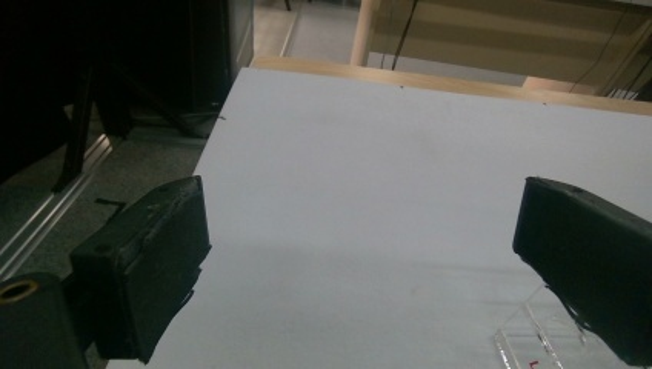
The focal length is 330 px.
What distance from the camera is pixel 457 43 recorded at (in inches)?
58.16

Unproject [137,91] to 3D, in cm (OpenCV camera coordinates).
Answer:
(-70.9, -35.0, 125.6)

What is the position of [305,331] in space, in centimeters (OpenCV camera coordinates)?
(-1.0, 7.7, 17.2)

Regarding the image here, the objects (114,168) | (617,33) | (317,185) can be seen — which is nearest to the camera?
(317,185)

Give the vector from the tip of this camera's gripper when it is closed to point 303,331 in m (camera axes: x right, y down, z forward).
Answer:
(-0.021, 0.070, 0.060)

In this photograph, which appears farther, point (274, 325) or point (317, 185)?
point (317, 185)

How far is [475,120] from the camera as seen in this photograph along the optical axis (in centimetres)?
38.0

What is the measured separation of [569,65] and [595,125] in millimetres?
1396

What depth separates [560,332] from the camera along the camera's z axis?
0.617ft

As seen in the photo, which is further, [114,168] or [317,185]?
[114,168]

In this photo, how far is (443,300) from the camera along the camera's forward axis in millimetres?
197

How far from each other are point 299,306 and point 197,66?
4.508 feet

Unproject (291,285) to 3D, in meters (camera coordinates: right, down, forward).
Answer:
(-0.019, 0.058, 0.191)

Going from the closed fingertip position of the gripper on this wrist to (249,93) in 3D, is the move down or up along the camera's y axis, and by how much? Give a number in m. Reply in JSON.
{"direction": "up", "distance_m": 0.104}

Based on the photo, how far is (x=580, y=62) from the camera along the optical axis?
1477mm

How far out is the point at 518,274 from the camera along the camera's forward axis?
0.219 metres

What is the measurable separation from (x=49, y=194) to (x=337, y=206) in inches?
48.72

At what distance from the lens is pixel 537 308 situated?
199 millimetres

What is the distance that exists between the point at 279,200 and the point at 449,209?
0.430 ft

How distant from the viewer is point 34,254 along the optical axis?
92.9 centimetres

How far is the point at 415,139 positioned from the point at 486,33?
1.406m

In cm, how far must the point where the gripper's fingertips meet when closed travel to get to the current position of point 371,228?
12.4

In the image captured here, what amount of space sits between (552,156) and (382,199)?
0.706 feet

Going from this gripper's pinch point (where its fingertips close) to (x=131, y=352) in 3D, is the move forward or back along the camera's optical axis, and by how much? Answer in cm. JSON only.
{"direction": "back", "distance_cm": 5.2}

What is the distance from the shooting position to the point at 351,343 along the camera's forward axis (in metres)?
0.171

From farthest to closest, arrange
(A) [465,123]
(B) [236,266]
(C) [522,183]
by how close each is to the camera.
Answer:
(A) [465,123] → (C) [522,183] → (B) [236,266]

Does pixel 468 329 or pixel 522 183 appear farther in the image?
pixel 522 183
